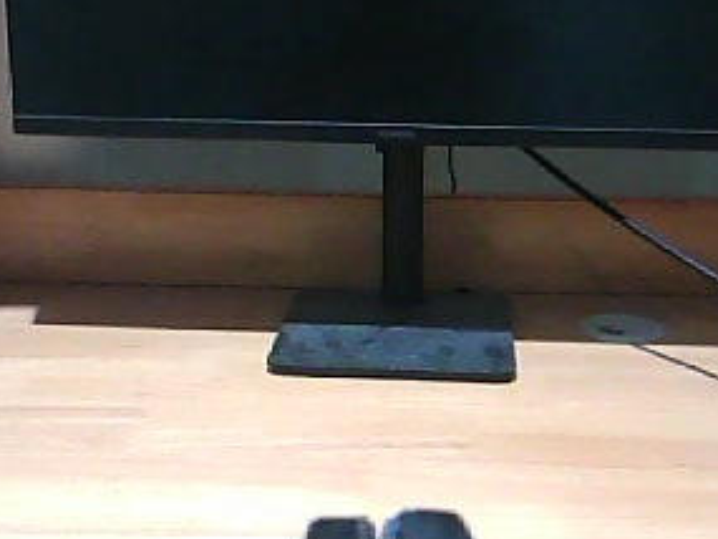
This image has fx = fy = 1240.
Can you tell how far pixel 641,122 is from the camera?
(a) 29 cm (b) 50 cm (c) 85 cm (d) 145 cm
-> c
I want to know how far pixel 379,356 is from the camera.
(a) 184 cm (b) 88 cm (c) 42 cm
-> b
What's the distance from my viewpoint to pixel 401,326?
(a) 179 cm (b) 94 cm
-> b
If I'm looking through this camera, how far away is pixel 1,91?
(a) 170 cm (b) 106 cm
-> b
I want to know how far pixel 394,245 is from the camera.
(a) 15 cm (b) 98 cm (c) 28 cm (d) 52 cm
-> b
